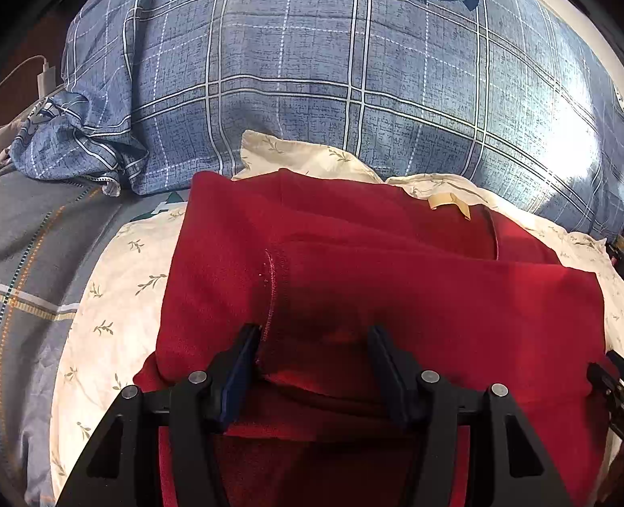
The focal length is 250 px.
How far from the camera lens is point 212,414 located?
0.195ft

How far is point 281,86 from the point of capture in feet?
0.732

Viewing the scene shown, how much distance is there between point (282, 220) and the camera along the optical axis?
14.3cm

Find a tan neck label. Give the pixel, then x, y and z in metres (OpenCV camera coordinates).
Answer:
(447, 199), at (0.135, -0.055, 0.220)

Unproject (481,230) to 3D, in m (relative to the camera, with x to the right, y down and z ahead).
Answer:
(0.165, -0.024, 0.202)

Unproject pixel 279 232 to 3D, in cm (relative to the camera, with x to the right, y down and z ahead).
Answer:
(-1.8, -1.1, 13.7)

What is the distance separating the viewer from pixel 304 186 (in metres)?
0.194

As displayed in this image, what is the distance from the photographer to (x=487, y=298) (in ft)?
0.457

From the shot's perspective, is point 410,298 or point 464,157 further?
point 464,157

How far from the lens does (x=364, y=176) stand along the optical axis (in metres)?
0.265

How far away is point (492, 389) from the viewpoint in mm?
57

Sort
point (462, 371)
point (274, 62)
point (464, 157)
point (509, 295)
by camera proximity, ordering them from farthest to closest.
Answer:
1. point (464, 157)
2. point (274, 62)
3. point (509, 295)
4. point (462, 371)

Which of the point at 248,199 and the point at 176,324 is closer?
the point at 176,324

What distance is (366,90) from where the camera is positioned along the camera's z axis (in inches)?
8.90

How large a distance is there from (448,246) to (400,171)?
0.136 meters

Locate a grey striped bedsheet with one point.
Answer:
[33,249]

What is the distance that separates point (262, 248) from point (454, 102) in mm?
285

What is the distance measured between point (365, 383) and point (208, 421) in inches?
2.75

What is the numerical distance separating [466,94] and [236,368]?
0.354 meters

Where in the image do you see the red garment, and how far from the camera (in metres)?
(410,289), 0.127 metres
